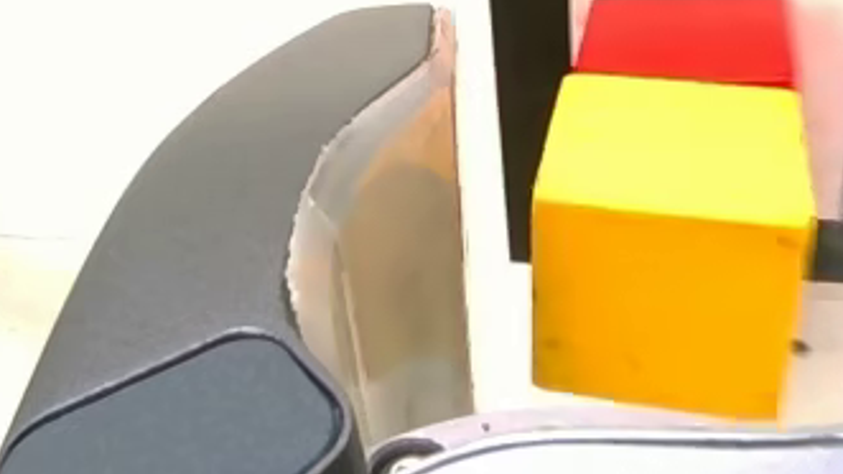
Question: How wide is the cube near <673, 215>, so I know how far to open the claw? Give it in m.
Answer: 0.040m

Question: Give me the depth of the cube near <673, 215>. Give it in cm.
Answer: 14.5cm

